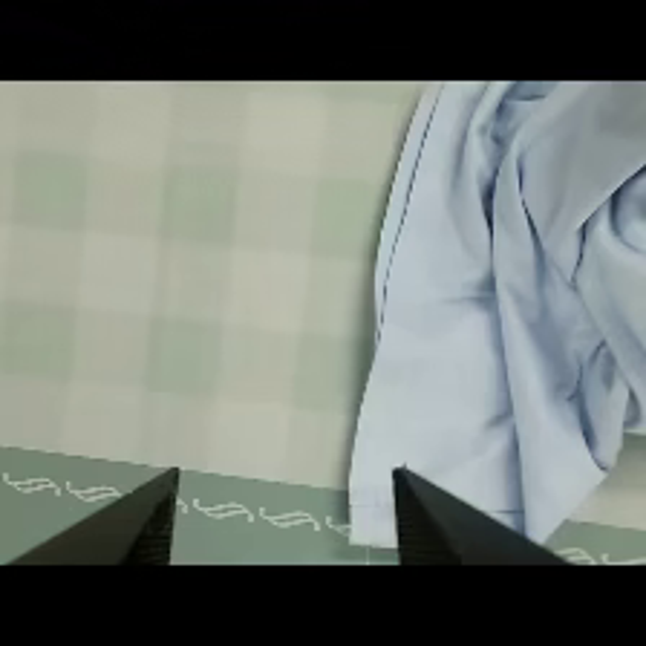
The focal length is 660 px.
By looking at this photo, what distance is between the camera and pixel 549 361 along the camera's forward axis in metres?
0.335

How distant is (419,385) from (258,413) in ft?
0.281

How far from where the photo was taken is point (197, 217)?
0.343m

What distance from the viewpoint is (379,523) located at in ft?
1.149

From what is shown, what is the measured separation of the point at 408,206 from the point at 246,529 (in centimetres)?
19.0

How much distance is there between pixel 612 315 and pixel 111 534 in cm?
28.1

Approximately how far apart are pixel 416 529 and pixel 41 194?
0.272 metres

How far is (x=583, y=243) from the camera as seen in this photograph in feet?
1.091

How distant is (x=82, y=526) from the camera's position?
14.8 cm

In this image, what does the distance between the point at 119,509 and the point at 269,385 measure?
0.633 ft

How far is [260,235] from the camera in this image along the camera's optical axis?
0.342 meters

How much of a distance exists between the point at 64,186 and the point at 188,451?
154mm

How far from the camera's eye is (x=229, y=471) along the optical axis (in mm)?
354

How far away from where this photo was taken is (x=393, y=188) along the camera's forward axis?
0.336 meters

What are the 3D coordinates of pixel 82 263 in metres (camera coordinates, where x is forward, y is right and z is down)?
(0.350, -0.105, -0.050)

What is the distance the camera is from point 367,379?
34.4cm

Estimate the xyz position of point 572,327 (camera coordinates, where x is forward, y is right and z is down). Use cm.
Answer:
(33.3, 14.7, -1.6)

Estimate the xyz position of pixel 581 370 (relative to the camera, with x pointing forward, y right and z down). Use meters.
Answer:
(0.334, 0.152, 0.006)
